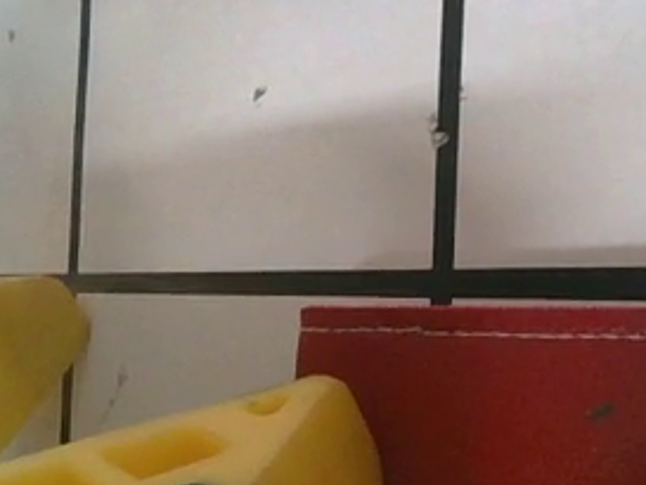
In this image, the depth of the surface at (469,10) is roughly 12.8 centimeters.
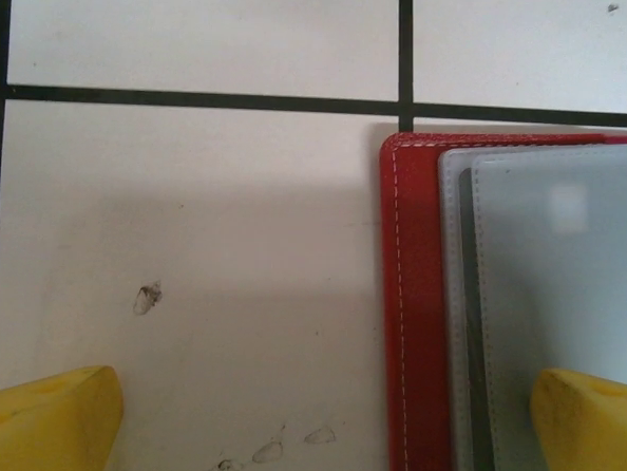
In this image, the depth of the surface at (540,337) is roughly 9.6 centimeters.
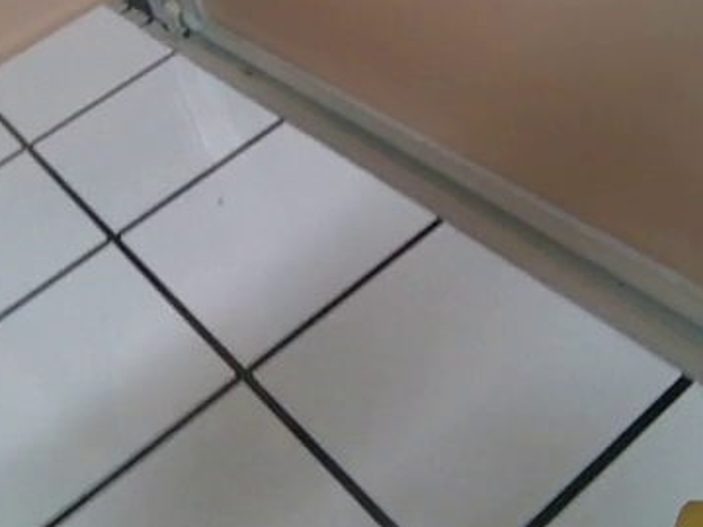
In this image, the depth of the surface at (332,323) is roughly 27.2 centimeters.
